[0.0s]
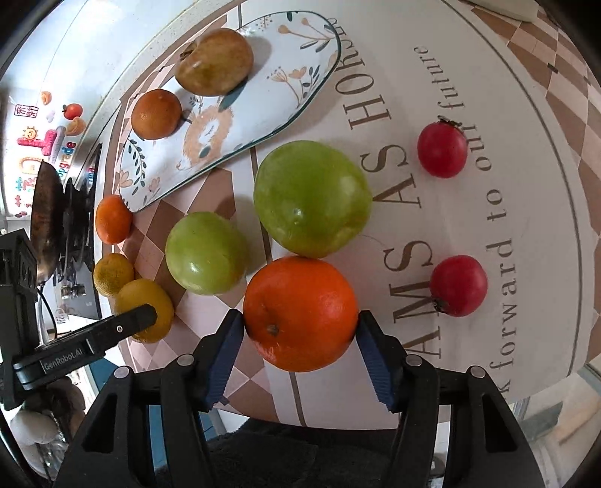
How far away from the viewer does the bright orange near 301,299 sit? 9.3 cm
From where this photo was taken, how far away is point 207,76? 12.8 cm
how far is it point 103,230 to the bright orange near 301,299 27.2 cm
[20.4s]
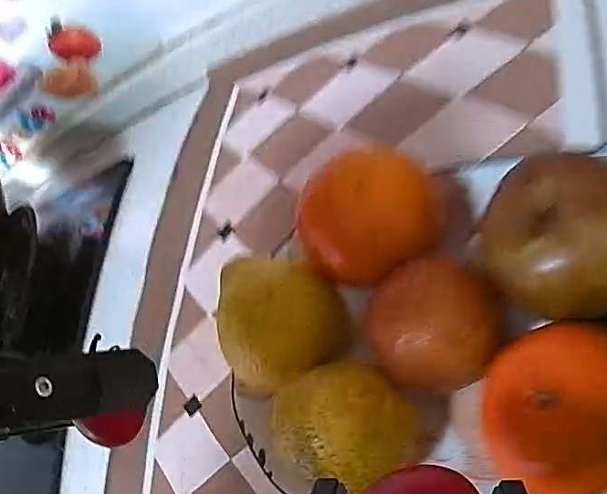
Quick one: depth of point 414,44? 35.7 cm
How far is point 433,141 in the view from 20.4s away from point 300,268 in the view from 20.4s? 11.8 cm
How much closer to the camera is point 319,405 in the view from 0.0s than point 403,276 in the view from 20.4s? 6.8 cm
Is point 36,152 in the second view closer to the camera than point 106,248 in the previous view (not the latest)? no
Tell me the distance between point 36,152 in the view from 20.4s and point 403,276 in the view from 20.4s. 63.7 cm
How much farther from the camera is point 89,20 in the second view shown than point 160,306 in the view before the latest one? 30.0 cm
